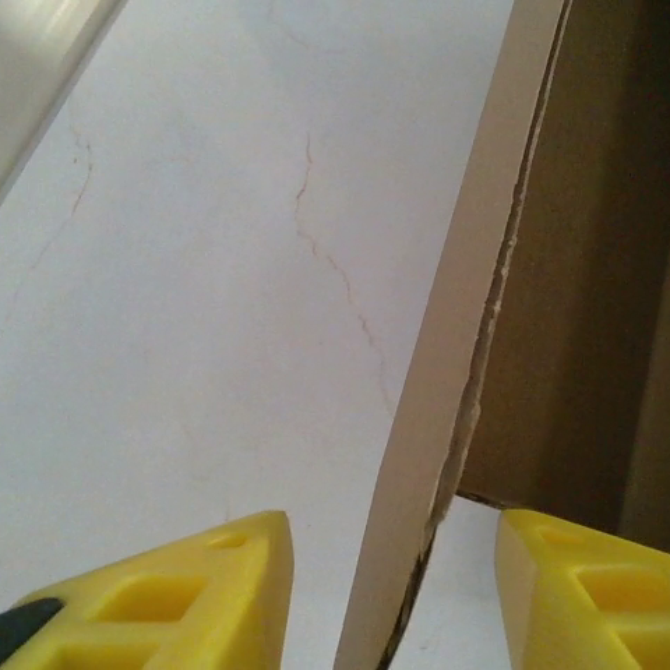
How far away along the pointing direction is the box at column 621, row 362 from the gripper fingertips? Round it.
12 centimeters
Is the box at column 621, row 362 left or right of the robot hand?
right
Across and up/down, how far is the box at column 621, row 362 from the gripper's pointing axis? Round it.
9 centimeters right, 3 centimeters down
